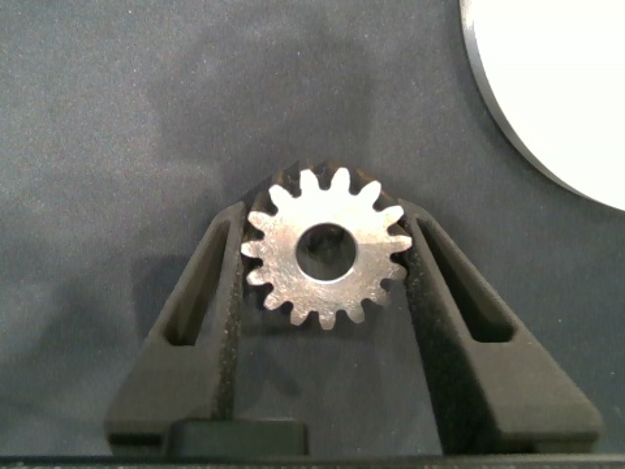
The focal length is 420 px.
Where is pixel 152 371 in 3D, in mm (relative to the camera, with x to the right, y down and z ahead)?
(-27, 23, 69)

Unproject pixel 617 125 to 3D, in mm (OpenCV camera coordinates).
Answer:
(79, -28, 116)

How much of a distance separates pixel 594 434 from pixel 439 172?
0.076 meters

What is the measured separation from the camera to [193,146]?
0.119 m

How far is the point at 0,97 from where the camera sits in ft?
0.371

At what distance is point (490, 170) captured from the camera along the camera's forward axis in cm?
12.5

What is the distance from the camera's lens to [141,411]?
63 millimetres

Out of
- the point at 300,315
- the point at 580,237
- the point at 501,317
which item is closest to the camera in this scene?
the point at 501,317

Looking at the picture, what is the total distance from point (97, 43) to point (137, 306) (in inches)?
3.10

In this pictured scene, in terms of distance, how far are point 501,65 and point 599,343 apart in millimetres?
95

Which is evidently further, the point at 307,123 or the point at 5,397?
the point at 5,397

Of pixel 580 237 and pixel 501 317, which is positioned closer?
pixel 501 317

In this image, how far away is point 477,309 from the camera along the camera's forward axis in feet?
0.291

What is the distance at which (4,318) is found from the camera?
0.132m

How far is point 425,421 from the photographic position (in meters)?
0.148

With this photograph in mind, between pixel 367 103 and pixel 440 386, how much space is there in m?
0.074

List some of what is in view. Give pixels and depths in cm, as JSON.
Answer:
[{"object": "smaller gear", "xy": [322, 254], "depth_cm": 11.7}]

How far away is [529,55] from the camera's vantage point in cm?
11.0
